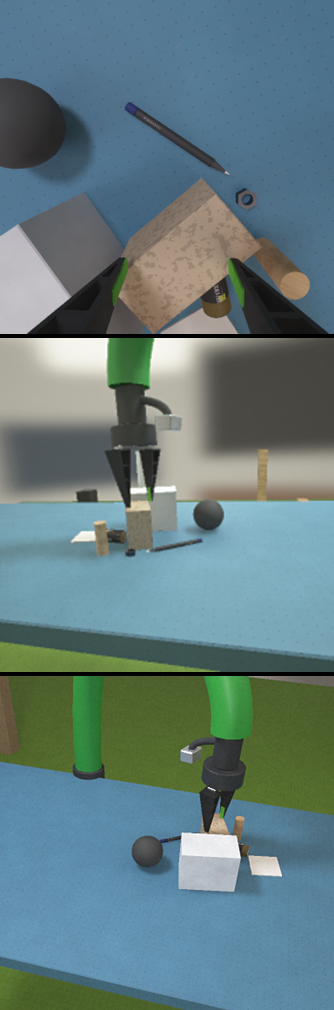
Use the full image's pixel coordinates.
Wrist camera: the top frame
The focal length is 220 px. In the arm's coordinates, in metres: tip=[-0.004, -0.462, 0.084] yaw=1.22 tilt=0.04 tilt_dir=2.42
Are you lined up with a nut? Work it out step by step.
Nut: at (251, 198)
Where the gripper would land: (177, 263)
Offset right in the picture ≈ 0.069 m
Offset up in the picture ≈ 0.024 m
Picture right, in the arm's axes = (cos(yaw), sin(yaw)) = (cos(1.22), sin(1.22)) = (0.344, 0.939)
Picture up, in the arm's axes = (-sin(yaw), cos(yaw)) = (-0.939, 0.344)
Move = offset right × picture right + offset up × picture up = 0.069 × (0.344, 0.939) + 0.024 × (-0.939, 0.344) = (0.001, 0.073) m
Target = tip + move = (-0.004, -0.462) + (0.001, 0.073) = (-0.003, -0.389) m
Length of the move = √(0.001² + 0.073²) = 0.073 m
Lined up (within 0.02 m)? 0.073 ≥ 0.02, so no
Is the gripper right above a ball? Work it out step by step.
Ball: at (10, 123)
Where the gripper would land: (177, 263)
Offset right in the picture ≈ -0.104 m
Offset up in the picture ≈ 0.087 m
Picture right, in the arm's axes = (cos(yaw), sin(yaw)) = (cos(1.22), sin(1.22)) = (0.344, 0.939)
Picture up, in the arm's axes = (-sin(yaw), cos(yaw)) = (-0.939, 0.344)
Move = offset right × picture right + offset up × picture up = -0.104 × (0.344, 0.939) + 0.087 × (-0.939, 0.344) = (-0.117, -0.068) m
Target = tip + move = (-0.004, -0.462) + (-0.117, -0.068) = (-0.121, -0.530) m
Length of the move = √((-0.117)² + (-0.068)²) = 0.135 m
Lined up (within 0.02 m)? 0.135 ≥ 0.02, so no
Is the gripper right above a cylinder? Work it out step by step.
Cylinder: at (282, 270)
Where the gripper would land: (177, 263)
Offset right in the picture ≈ 0.075 m
Offset up in the picture ≈ -0.017 m
Picture right, in the arm's axes = (cos(yaw), sin(yaw)) = (cos(1.22), sin(1.22)) = (0.344, 0.939)
Picture up, in the arm's axes = (-sin(yaw), cos(yaw)) = (-0.939, 0.344)
Move = offset right × picture right + offset up × picture up = 0.075 × (0.344, 0.939) + (-0.017) × (-0.939, 0.344) = (0.042, 0.065) m
Target = tip + move = (-0.004, -0.462) + (0.042, 0.065) = (0.038, -0.397) m
Length of the move = √(0.042² + 0.065²) = 0.077 m
Lined up (within 0.02 m)? 0.077 ≥ 0.02, so no
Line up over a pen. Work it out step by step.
Pen: at (173, 136)
Where the gripper would land: (177, 263)
Offset right in the picture ≈ -0.003 m
Offset up in the picture ≈ 0.080 m
Picture right, in the arm's axes = (cos(yaw), sin(yaw)) = (cos(1.22), sin(1.22)) = (0.344, 0.939)
Picture up, in the arm's axes = (-sin(yaw), cos(yaw)) = (-0.939, 0.344)
Move = offset right × picture right + offset up × picture up = -0.003 × (0.344, 0.939) + 0.080 × (-0.939, 0.344) = (-0.076, 0.025) m
Target = tip + move = (-0.004, -0.462) + (-0.076, 0.025) = (-0.080, -0.437) m
Length of the move = √((-0.076)² + 0.025²) = 0.080 m
Lined up already (within 0.02 m)? 0.080 ≥ 0.02, so no
